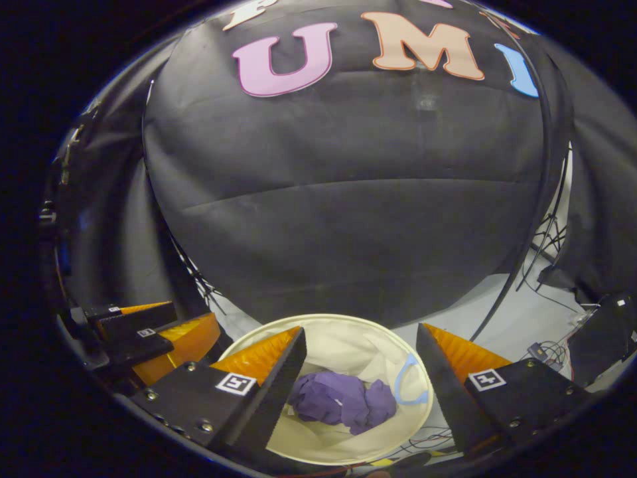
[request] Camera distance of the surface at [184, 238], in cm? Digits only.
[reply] 55.9
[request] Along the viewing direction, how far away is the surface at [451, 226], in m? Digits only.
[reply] 0.551
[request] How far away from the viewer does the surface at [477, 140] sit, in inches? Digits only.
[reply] 15.6
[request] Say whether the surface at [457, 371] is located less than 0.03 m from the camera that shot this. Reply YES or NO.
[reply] NO
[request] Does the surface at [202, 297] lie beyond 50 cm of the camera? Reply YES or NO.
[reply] YES
